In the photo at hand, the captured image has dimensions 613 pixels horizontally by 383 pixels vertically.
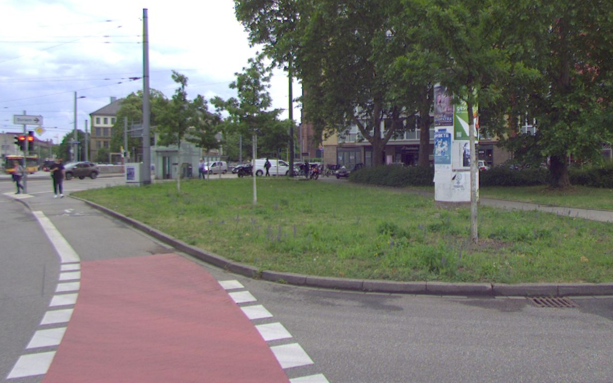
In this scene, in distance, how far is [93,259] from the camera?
29.5 ft

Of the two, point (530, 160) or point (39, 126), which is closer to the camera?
point (530, 160)

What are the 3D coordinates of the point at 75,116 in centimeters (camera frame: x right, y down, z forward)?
(-2473, -794, 6048)

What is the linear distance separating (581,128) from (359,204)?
359 inches

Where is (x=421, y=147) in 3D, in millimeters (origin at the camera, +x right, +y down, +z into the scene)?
(7201, -2649, 32319)

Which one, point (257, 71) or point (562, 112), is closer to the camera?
point (257, 71)

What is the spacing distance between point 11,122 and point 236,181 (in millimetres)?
13772

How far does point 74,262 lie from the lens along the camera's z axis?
871 cm

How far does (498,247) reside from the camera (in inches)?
328

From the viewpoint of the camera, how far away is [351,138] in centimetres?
5653

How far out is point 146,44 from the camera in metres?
32.0

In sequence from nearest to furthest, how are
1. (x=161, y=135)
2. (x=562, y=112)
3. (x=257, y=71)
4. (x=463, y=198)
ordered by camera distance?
(x=463, y=198) < (x=257, y=71) < (x=562, y=112) < (x=161, y=135)

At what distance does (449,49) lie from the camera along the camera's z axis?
8476mm

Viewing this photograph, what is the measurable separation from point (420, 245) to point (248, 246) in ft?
9.38

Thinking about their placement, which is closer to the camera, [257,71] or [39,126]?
[257,71]

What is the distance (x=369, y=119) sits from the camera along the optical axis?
4709cm

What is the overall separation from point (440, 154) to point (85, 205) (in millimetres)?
13420

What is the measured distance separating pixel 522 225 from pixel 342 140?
1821 inches

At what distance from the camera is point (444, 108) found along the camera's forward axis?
50.3 ft

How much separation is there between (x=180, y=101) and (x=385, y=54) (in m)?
9.85

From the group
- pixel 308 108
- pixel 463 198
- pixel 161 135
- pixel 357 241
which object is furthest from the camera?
pixel 308 108

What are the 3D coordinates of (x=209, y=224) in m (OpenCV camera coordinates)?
(-2.13, 0.69, 12.25)

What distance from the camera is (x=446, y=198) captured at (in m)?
15.4
